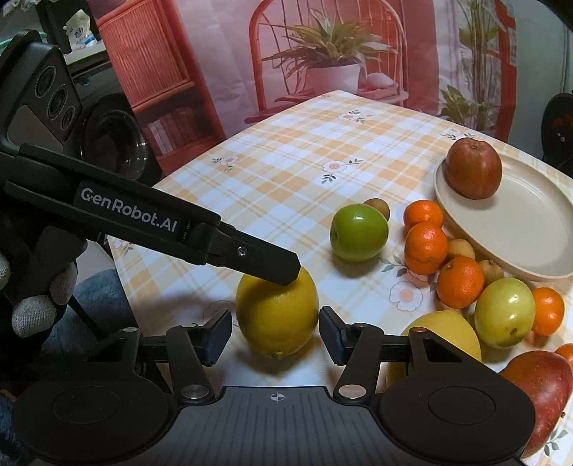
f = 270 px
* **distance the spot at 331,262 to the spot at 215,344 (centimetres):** 14.2
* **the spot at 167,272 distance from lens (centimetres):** 26.2
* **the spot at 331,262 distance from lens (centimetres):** 22.3
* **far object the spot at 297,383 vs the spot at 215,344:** spot at 297,383
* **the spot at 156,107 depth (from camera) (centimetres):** 56.4
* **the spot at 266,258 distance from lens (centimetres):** 12.6
